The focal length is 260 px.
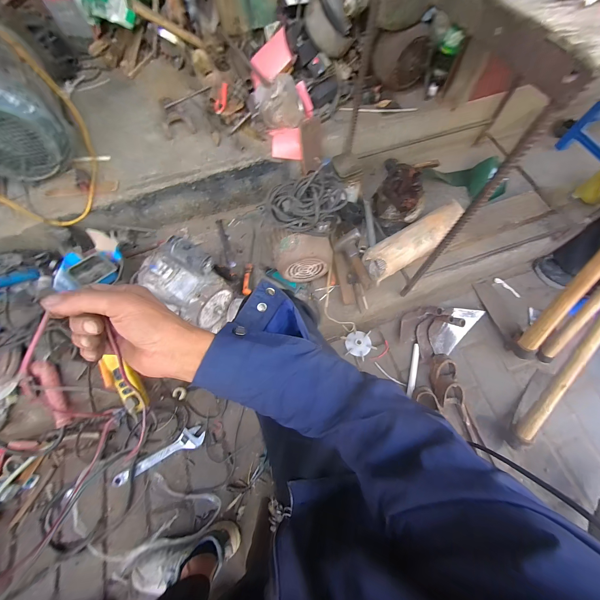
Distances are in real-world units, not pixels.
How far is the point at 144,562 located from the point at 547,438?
1.293 meters

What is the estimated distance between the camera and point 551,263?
1063 mm

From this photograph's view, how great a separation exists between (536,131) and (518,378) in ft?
2.989

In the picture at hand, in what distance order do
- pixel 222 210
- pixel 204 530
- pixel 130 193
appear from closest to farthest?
pixel 204 530, pixel 130 193, pixel 222 210

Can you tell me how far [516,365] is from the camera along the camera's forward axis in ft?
3.173

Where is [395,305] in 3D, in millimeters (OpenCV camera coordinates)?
(343, 19, 949)

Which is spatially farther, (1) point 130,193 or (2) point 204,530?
(1) point 130,193

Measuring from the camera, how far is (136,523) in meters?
0.796

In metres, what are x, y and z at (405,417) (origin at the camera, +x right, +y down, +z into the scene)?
(0.098, 0.109, 0.245)

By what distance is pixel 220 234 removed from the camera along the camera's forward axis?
95.8 cm

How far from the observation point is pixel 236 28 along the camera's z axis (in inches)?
37.96

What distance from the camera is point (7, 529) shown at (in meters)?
0.842

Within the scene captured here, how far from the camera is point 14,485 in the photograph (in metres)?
0.849

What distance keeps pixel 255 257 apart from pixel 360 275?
37.4 centimetres

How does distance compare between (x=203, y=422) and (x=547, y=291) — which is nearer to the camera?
(x=203, y=422)

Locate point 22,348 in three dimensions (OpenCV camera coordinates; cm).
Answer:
(-76.0, 13.2, 72.0)

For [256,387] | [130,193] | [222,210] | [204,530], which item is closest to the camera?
[256,387]

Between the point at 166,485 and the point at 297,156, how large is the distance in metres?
1.161

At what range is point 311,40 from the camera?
867 mm

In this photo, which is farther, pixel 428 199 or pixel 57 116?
pixel 428 199

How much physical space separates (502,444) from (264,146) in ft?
4.173

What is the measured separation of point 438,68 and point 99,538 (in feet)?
6.173

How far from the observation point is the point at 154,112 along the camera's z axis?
1.008 metres
